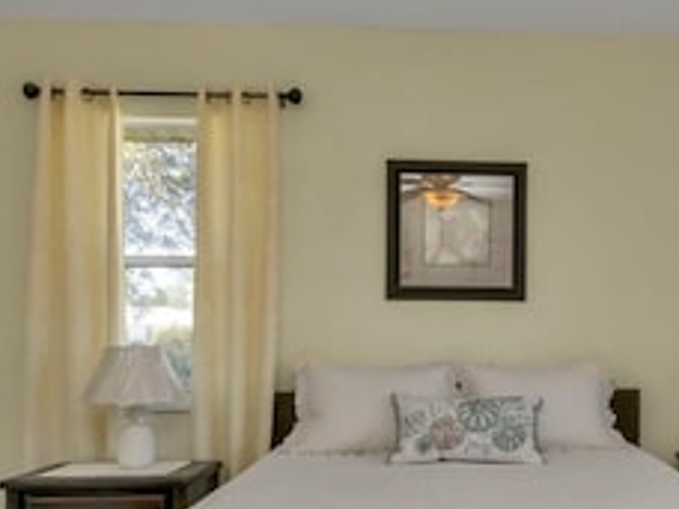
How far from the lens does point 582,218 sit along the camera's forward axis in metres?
3.77

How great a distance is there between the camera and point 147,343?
154 inches

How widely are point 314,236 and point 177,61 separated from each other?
0.96 metres

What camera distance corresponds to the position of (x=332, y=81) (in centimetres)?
397

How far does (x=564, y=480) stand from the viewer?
250cm

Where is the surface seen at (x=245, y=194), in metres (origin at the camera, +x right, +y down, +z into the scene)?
(-0.36, -0.24, 3.89)

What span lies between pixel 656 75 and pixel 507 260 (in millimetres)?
1105

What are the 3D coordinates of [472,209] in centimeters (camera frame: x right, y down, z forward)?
(62, -19, 382)

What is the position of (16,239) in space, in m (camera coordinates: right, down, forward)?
(-1.35, -0.03, 4.13)

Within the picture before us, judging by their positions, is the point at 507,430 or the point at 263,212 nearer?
the point at 507,430

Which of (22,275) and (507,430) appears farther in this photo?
(22,275)

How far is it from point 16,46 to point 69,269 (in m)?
1.02

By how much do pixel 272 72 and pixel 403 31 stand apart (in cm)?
61

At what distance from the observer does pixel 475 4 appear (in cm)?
359

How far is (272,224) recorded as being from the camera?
3825 mm

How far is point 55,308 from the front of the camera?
13.0ft

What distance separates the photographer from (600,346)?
368cm

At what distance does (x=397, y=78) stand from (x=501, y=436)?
1.75 m

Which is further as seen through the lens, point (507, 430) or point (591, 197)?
point (591, 197)

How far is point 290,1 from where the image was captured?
373 centimetres

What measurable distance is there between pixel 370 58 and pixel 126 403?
182 centimetres
